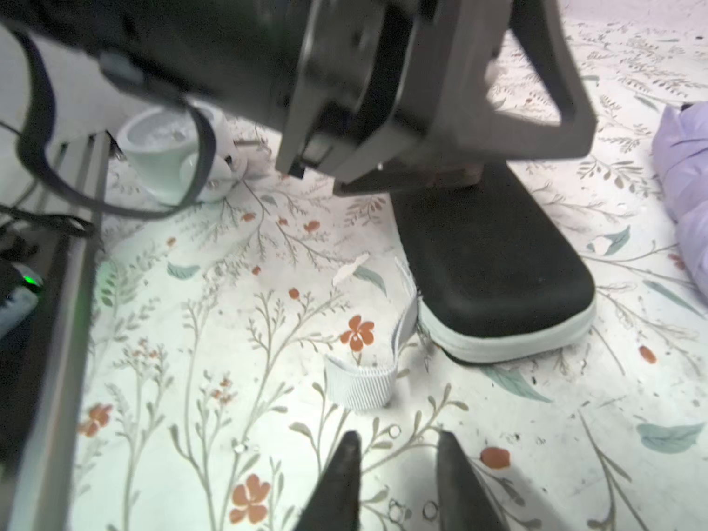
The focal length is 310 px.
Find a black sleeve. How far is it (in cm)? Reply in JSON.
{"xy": [492, 270], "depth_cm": 13.8}
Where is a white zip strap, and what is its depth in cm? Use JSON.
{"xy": [366, 382], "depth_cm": 13.1}
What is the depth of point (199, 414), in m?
0.15
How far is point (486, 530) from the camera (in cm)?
6.1
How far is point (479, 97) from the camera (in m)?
0.08
